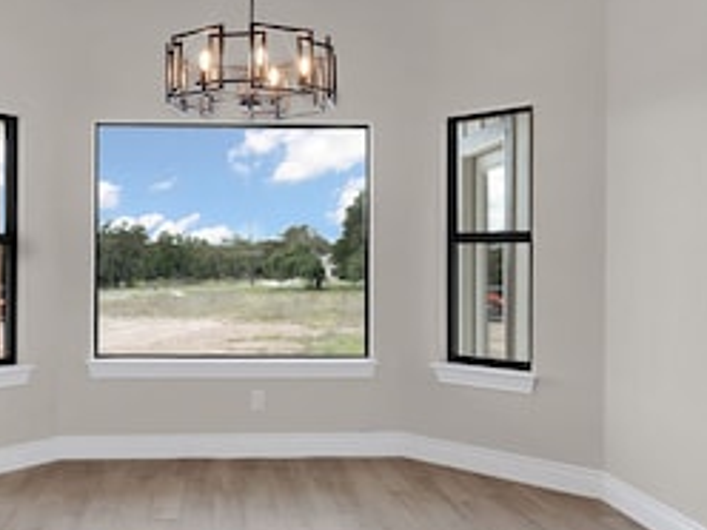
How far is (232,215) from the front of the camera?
230 inches

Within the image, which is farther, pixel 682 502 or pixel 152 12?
pixel 152 12

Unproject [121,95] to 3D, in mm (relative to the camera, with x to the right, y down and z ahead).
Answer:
(-1407, -1020, 5466)

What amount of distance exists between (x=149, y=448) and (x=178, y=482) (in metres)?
0.61

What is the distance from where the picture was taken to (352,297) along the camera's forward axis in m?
5.81

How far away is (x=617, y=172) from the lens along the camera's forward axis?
472 centimetres

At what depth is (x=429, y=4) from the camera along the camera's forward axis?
221 inches

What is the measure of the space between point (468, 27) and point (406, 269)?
4.75 feet

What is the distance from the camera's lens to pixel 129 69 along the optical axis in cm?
547

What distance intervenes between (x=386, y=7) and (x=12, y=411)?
10.7ft

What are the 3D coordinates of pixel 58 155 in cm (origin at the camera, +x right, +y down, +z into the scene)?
(-177, -66, 538)

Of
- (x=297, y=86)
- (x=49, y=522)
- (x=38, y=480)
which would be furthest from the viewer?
(x=38, y=480)

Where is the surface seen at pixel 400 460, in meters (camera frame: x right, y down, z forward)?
(0.26, 1.17, 5.62)

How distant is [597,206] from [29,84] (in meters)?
3.21

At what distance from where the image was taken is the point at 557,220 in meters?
5.06

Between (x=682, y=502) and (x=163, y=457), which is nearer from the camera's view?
(x=682, y=502)

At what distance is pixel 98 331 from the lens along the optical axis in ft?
18.2

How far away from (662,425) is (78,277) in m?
3.27

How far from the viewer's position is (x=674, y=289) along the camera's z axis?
4.19m

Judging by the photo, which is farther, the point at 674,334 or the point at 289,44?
the point at 289,44

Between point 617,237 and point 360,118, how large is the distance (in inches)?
68.1

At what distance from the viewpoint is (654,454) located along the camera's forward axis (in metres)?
4.37

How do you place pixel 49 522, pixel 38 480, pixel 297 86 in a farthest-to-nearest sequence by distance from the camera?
1. pixel 38 480
2. pixel 49 522
3. pixel 297 86
